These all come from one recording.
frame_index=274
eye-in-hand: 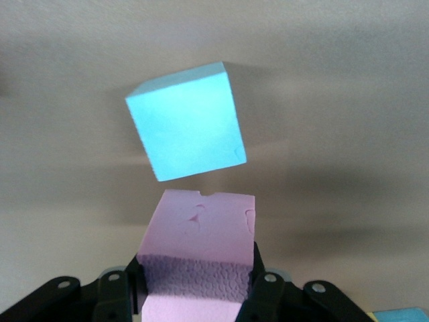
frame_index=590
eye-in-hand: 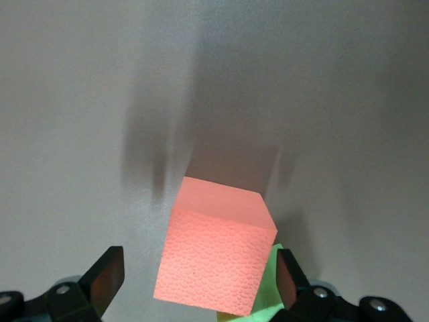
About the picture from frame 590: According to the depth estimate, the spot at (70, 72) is 7 inches from the camera.
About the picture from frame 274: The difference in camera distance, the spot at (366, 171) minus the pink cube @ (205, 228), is 4 inches.
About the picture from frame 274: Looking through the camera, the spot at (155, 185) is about 10 inches away.
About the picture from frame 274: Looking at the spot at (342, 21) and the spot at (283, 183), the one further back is the spot at (283, 183).
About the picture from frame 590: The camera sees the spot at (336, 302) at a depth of 4 inches.
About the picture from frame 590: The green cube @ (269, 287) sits 7 inches from the camera.
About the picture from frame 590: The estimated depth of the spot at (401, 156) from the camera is 8 inches.
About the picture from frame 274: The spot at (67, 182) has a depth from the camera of 9 inches.
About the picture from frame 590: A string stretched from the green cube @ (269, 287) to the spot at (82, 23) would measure 9 inches.
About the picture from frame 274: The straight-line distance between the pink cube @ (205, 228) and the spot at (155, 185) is 4 inches.
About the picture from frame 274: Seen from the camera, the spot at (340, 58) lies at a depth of 8 inches.
